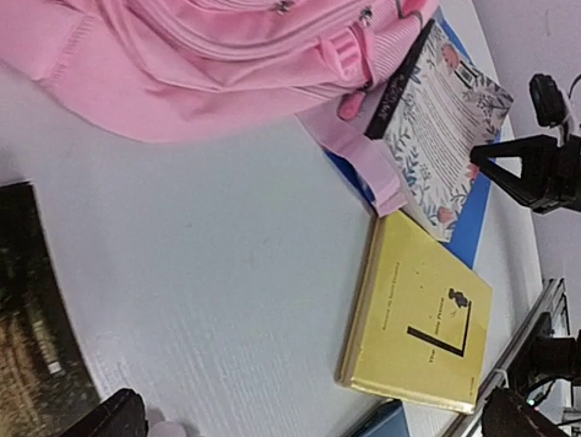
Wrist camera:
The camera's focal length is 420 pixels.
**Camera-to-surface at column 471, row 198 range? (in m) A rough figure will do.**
Somewhere near 0.46 metres.

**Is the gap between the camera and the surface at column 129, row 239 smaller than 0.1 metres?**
No.

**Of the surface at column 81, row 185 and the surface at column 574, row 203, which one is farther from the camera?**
Looks like the surface at column 574, row 203.

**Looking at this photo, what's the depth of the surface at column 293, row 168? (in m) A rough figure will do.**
I'd say 0.29 metres.

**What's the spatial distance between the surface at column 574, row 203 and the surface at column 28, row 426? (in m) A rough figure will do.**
They're about 0.45 metres apart.

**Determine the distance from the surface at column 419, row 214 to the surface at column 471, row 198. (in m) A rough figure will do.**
It's about 0.16 metres.

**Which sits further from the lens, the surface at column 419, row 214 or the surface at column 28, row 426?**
Probably the surface at column 419, row 214.

